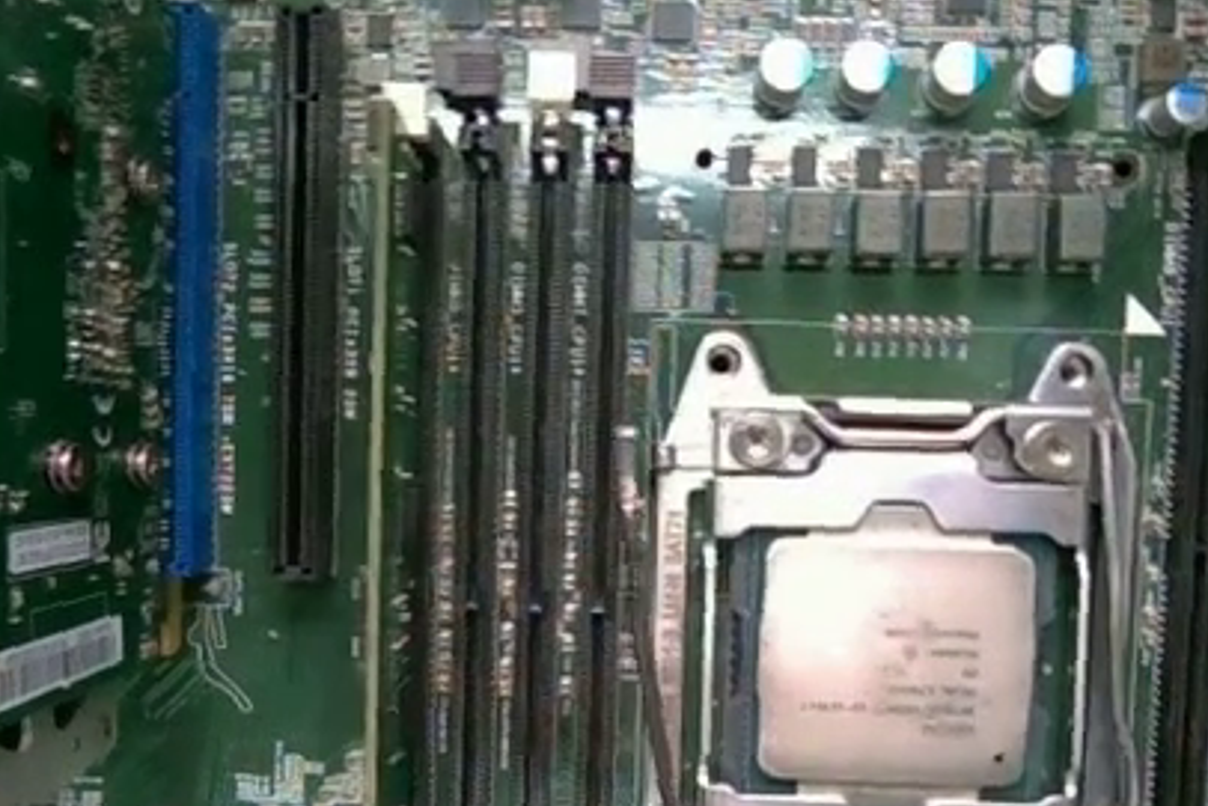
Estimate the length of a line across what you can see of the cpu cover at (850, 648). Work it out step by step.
Real size ≈ 7.8 cm
Endpoints: (652, 642), (1134, 657)
Size in the image = sqrt((1134 - 652)^2 + (657 - 642)^2) = 482 px
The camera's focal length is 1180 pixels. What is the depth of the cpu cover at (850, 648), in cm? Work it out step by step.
Distance from the camera = focal length * real size / size in the image = 1180 * 7.8 / 482 = 19.1 cm
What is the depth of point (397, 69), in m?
0.190
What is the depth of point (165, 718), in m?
0.199
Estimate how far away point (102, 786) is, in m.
0.201
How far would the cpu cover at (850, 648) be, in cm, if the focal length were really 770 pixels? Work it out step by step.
Distance from the camera = focal length * real size / size in the image = 770 * 7.8 / 482 = 12.5 cm
